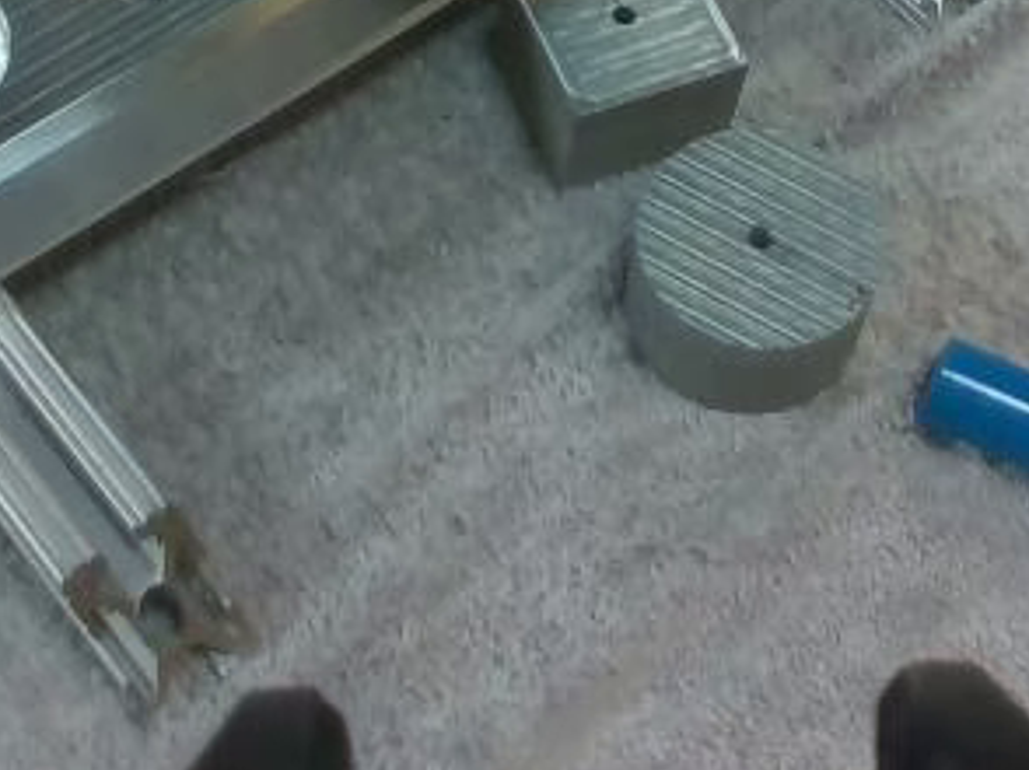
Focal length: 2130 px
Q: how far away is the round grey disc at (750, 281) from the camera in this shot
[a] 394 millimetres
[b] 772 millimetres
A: [a]
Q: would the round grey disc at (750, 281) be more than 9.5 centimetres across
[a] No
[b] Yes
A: [a]
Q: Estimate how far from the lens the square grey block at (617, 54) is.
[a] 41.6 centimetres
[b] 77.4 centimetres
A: [a]
